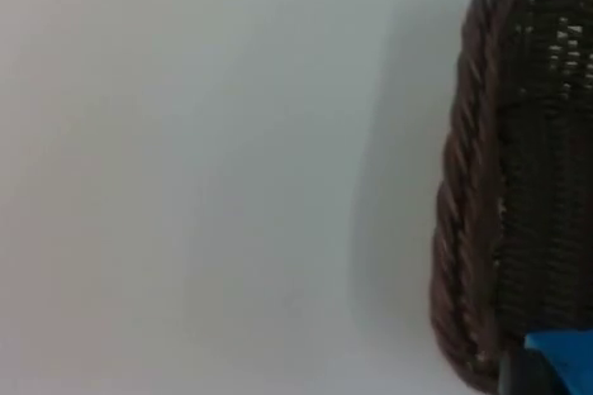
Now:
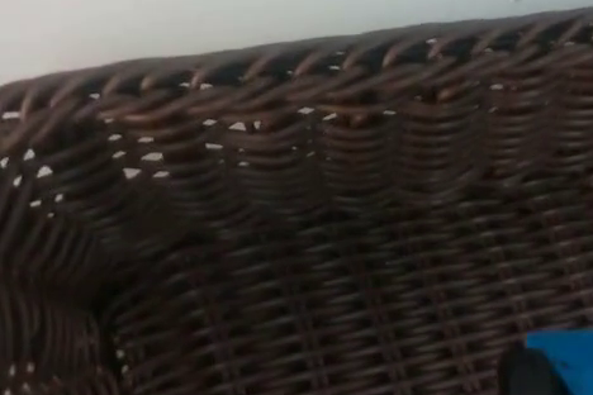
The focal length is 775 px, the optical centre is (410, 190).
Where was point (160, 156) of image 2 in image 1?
[580, 29]
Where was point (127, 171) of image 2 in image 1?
[562, 30]
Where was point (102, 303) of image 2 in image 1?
[508, 105]
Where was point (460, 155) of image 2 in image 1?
out of view
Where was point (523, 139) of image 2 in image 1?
out of view
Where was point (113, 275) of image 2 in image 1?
[517, 95]
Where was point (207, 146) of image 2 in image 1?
out of view
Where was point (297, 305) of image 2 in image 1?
out of view
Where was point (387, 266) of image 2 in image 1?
out of view
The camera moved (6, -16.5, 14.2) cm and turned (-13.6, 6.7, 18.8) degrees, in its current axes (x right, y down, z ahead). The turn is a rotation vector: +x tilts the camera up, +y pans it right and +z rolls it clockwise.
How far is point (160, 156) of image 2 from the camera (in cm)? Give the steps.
Match in image 1: (580, 29)
Lens distortion: small
Without the rotation = (580, 29) rotated by (13.6, -6.7, -18.8) degrees = (403, -206)
Disparity in y = -206 − 156 = -362 px
Pixels from centre = -206 − 190 = -396 px
Depth = (focal length × move down − pixels from centre × move ahead) / disparity = (775 × (-16.5) − (-396) × 14.2) / (-362) = (-12787.5 − (-5623.2)) / (-362) = -7164.3 / (-362) = 19.8 cm
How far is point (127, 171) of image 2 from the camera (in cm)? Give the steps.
Match in image 1: (562, 30)
Lens distortion: small
Without the rotation = (562, 30) rotated by (13.6, -6.7, -18.8) degrees = (385, -199)
Disparity in y = -199 − 171 = -370 px
Pixels from centre = -199 − 190 = -389 px
Depth = (focal length × move down − pixels from centre × move ahead) / disparity = (775 × (-16.5) − (-389) × 14.2) / (-370) = (-12787.5 − (-5523.8)) / (-370) = -7263.7 / (-370) = 19.6 cm
